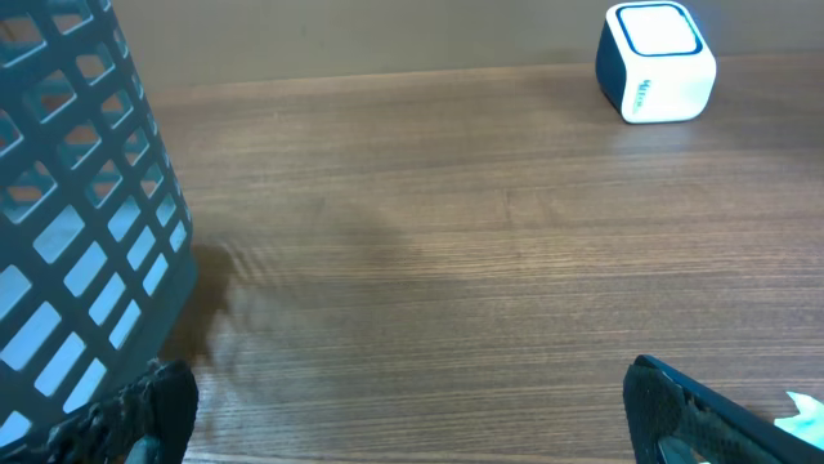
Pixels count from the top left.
For the fingers to line up with the basket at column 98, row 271, the hand should shift 16 centimetres to the left.
The axial distance from the jaws to the basket is 10 centimetres.
